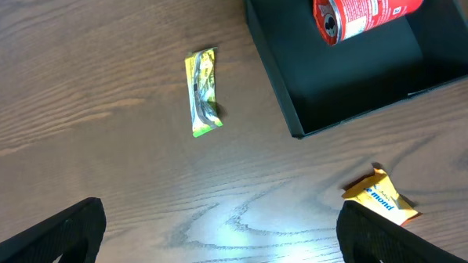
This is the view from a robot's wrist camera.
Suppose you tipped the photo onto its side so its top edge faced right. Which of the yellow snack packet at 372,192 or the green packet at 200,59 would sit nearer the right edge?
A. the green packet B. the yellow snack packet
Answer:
A. the green packet
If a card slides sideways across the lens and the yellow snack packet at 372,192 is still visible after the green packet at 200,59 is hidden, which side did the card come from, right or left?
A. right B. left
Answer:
B. left
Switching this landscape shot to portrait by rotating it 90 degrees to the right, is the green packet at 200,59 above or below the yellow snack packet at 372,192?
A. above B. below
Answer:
A. above
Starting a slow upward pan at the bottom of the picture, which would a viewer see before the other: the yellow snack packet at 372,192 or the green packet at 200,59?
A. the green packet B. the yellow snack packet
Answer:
B. the yellow snack packet
